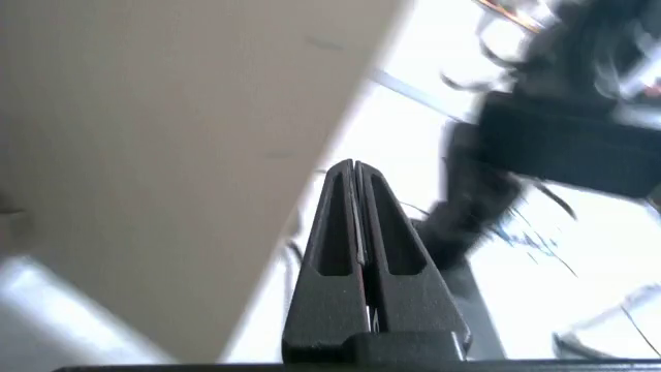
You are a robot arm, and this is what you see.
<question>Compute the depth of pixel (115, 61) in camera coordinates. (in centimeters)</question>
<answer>36.3 centimeters or so.</answer>
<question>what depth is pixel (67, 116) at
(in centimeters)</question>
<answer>Close to 40.4 centimeters.</answer>
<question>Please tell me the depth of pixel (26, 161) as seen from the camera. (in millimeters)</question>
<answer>I'd estimate 438 millimeters.</answer>
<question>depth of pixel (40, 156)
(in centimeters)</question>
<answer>Around 43.6 centimeters.</answer>
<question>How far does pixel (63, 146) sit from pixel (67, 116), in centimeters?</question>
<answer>Best guess: 4.9 centimeters.</answer>
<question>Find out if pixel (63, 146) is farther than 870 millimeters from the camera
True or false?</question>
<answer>false</answer>
